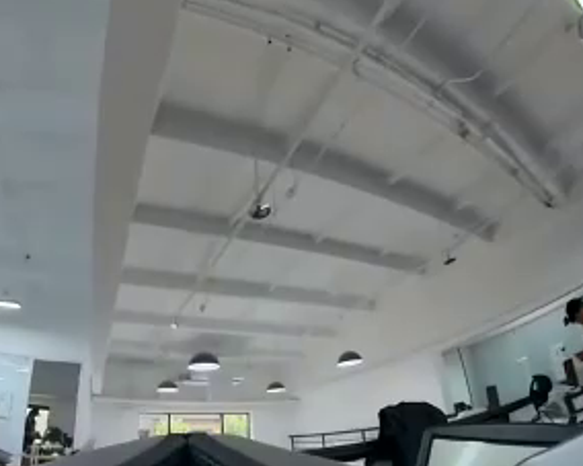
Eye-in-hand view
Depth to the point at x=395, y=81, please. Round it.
111 inches
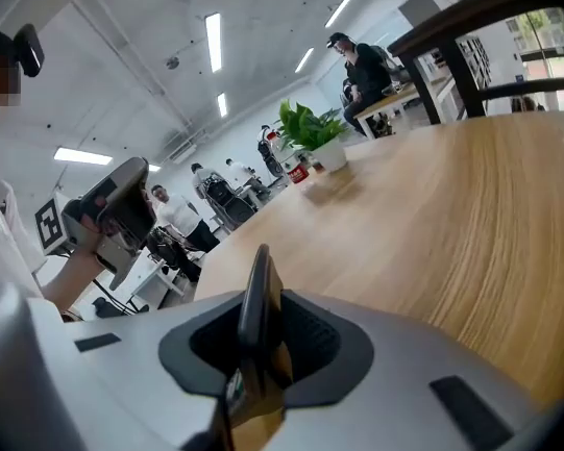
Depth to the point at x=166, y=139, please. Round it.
154 inches
